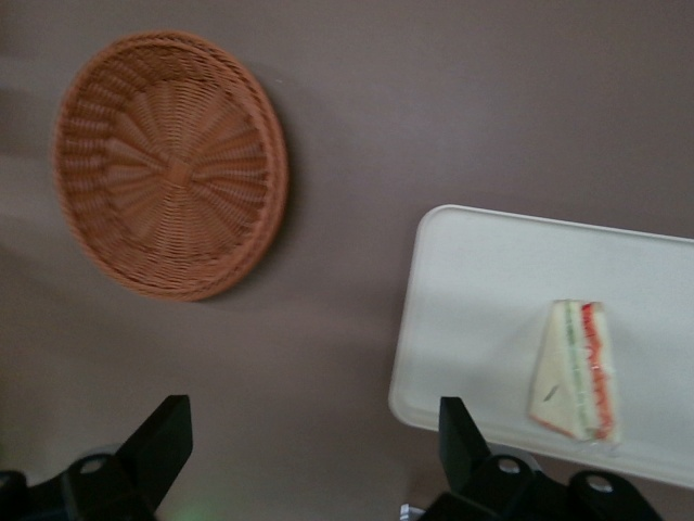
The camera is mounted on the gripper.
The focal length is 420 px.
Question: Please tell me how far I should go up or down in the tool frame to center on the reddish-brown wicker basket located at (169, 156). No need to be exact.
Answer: Up 5 in

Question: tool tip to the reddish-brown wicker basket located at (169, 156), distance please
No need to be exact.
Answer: 17 in

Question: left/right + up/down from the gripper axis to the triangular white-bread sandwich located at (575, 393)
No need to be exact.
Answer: Right 9 in, down 4 in

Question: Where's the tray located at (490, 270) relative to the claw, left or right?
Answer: Right

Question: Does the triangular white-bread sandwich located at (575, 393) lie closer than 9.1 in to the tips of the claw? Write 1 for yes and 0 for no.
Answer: 0

